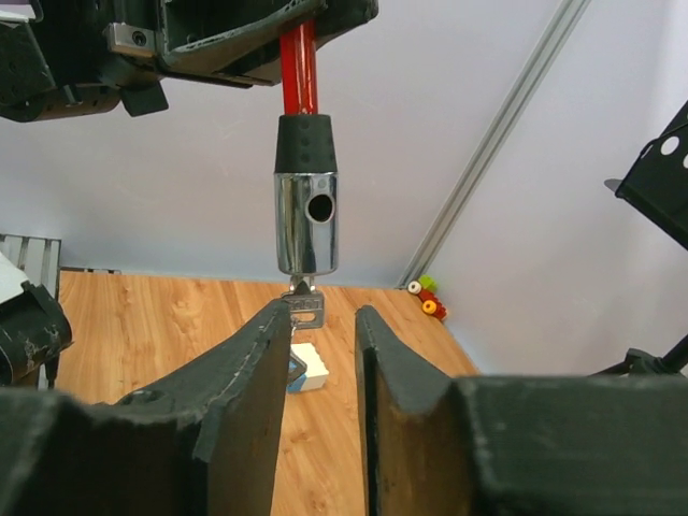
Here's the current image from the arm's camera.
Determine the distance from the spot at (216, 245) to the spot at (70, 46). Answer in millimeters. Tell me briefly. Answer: Somewhere around 585 millimeters.
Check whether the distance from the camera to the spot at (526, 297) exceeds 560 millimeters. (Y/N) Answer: Y
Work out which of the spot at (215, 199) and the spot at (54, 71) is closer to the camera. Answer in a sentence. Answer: The spot at (54, 71) is nearer.
